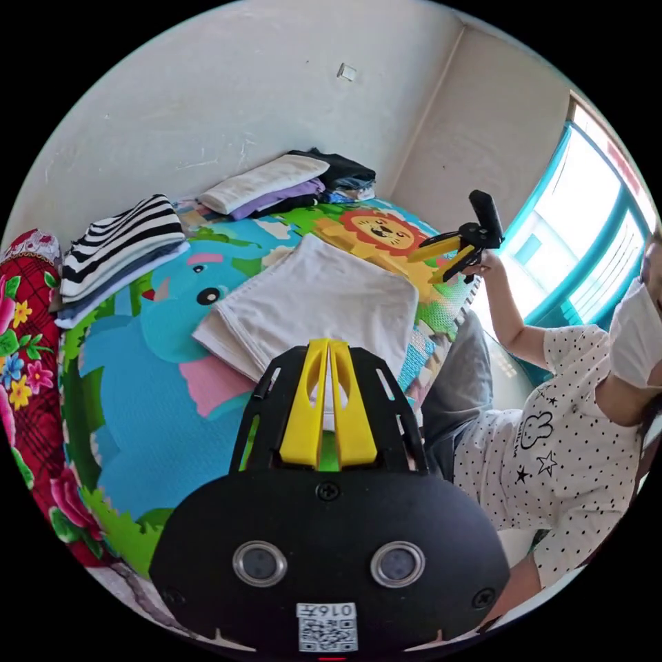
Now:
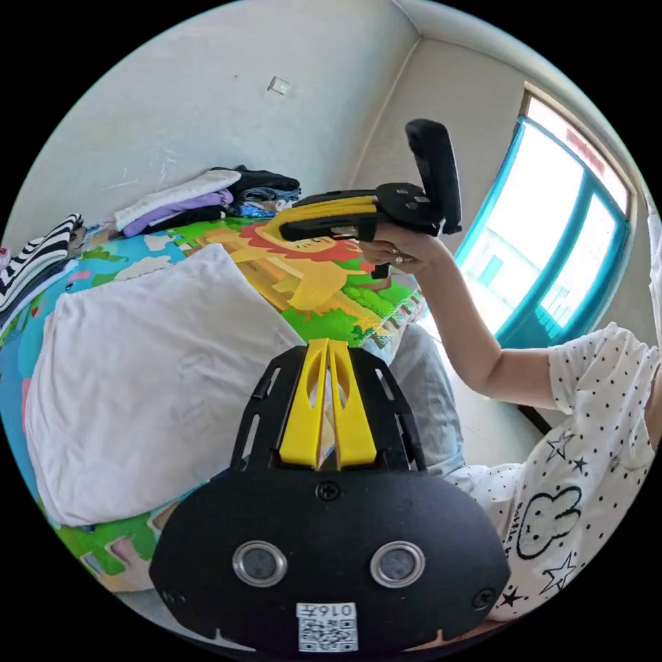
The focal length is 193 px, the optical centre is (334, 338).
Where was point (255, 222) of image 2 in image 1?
[344, 210]
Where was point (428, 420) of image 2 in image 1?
[473, 377]
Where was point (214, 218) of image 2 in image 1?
[309, 206]
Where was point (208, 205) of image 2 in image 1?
[306, 194]
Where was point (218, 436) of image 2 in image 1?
[407, 369]
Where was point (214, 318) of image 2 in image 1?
[380, 306]
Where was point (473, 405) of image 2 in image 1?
[499, 380]
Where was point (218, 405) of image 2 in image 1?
[403, 355]
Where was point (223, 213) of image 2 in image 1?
[315, 200]
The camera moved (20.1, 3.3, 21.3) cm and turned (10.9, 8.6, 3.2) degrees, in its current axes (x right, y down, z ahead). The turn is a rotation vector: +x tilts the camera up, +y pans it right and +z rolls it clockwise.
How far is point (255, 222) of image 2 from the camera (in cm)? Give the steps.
In image 1: (344, 210)
Lens distortion: too large to triangulate
Depth ~ 62.9 cm
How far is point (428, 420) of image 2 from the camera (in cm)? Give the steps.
In image 1: (473, 377)
Lens distortion: too large to triangulate
Depth ~ 41.3 cm
